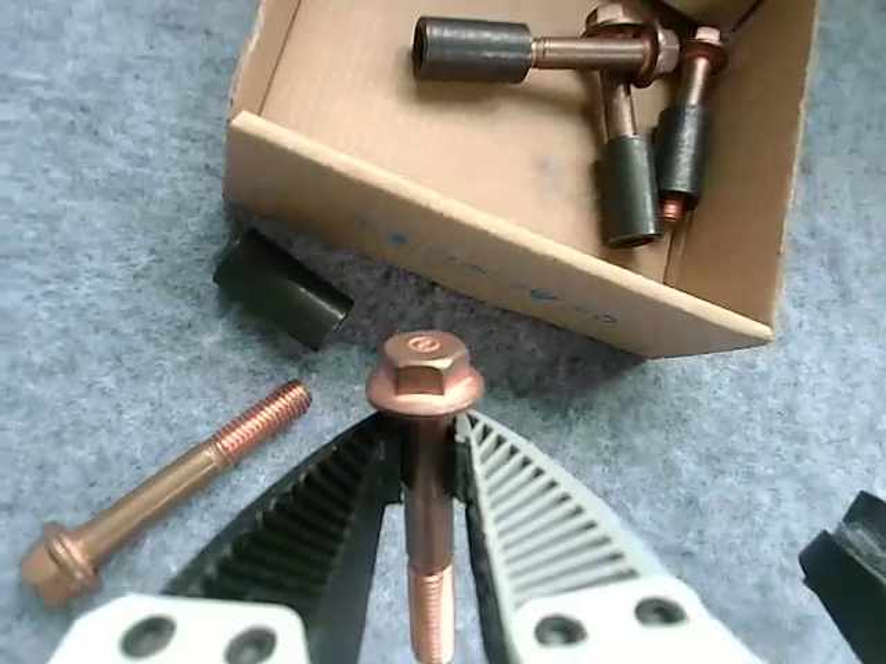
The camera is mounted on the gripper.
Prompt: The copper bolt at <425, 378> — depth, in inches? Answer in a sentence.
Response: From the lens, the copper bolt at <425, 378> is about 4 in away.

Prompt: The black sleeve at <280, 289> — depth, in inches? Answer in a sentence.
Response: From the lens, the black sleeve at <280, 289> is about 6 in away.

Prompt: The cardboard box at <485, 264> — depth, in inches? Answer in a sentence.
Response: From the lens, the cardboard box at <485, 264> is about 7 in away.

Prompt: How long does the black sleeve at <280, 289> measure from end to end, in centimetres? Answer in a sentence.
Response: The span of the black sleeve at <280, 289> along its longest direction is 3 cm.

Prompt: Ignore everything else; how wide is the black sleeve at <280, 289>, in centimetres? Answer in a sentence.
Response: The physical width of the black sleeve at <280, 289> comes out to 2 cm.

